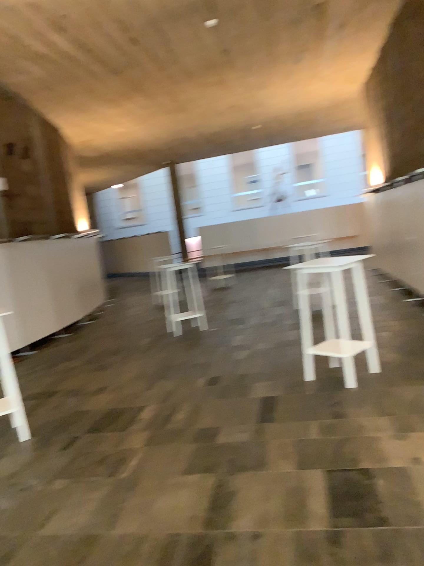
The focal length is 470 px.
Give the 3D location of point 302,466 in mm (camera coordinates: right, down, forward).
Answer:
(602, 1246, 3066)

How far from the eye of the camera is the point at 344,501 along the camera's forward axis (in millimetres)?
2621

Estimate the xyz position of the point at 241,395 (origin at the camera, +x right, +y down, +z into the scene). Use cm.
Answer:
(29, 115, 452)

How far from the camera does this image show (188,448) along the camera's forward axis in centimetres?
356

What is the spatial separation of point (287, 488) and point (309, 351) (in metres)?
2.10

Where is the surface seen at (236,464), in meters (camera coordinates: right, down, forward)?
(0.17, 1.29, 3.22)

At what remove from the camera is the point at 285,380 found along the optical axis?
15.7 ft

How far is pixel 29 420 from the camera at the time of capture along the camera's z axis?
4668mm

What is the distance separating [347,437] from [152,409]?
1.90m

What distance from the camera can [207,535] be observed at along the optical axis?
2520 millimetres

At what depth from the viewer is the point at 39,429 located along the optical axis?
438 centimetres

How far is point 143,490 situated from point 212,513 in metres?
0.57

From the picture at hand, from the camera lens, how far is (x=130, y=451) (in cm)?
366

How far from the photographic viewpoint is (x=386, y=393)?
408 centimetres

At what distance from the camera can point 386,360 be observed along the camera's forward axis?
4.94 m
